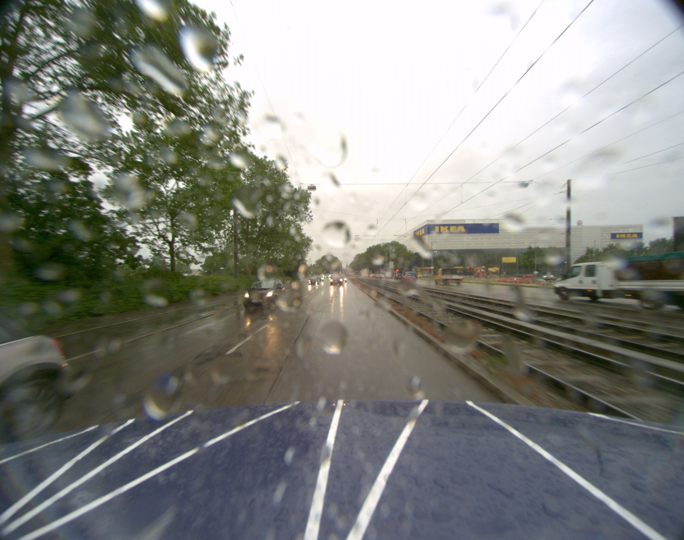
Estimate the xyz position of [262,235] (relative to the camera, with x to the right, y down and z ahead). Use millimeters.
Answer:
(-11638, -5103, 36884)

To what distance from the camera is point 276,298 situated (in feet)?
41.2

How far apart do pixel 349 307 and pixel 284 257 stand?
47.2m

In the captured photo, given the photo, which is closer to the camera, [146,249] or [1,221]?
[1,221]

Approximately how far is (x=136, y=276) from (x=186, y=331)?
27.1ft

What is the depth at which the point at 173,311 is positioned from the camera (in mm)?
12253

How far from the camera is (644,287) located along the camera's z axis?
10979mm

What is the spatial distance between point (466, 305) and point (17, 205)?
61.9 feet

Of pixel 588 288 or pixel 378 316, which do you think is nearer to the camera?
pixel 378 316

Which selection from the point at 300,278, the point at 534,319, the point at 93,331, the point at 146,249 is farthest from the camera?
the point at 300,278

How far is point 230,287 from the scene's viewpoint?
886 inches

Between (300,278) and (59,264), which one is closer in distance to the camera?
(59,264)

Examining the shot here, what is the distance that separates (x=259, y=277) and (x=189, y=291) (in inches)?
623

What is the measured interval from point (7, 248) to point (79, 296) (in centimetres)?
239

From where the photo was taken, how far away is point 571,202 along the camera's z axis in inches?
1065

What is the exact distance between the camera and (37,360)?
259 cm

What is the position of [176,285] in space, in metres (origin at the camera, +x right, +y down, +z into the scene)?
(-10.27, 0.98, 15.51)

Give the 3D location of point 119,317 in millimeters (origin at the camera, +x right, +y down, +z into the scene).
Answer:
(-9482, 2021, 10648)

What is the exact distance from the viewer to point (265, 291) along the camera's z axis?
476 inches

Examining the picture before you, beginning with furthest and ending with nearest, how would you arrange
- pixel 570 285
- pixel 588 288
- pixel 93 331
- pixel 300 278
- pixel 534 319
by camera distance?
pixel 300 278 → pixel 570 285 → pixel 588 288 → pixel 534 319 → pixel 93 331

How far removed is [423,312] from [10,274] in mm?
14708

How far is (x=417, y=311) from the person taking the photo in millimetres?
11665

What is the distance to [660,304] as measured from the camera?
34.8 ft
